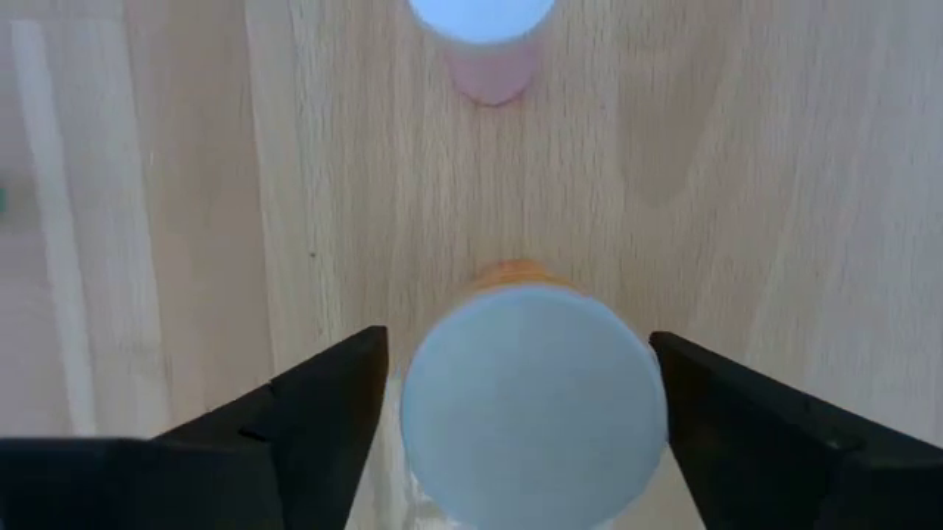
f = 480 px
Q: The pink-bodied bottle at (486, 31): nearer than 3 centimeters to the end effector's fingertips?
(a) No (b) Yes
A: (a)
